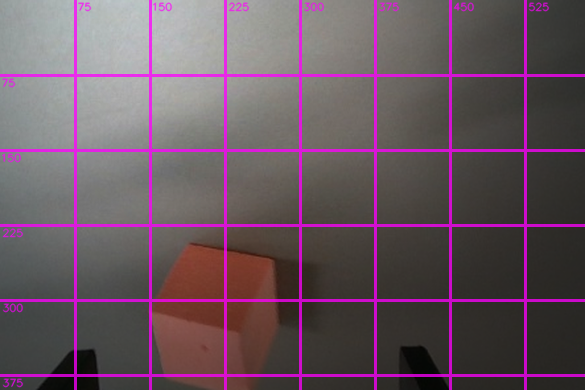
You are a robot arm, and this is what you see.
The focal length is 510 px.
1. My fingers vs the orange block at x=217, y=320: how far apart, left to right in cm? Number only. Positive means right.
-2.6
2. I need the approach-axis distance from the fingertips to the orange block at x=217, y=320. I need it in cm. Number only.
12.3
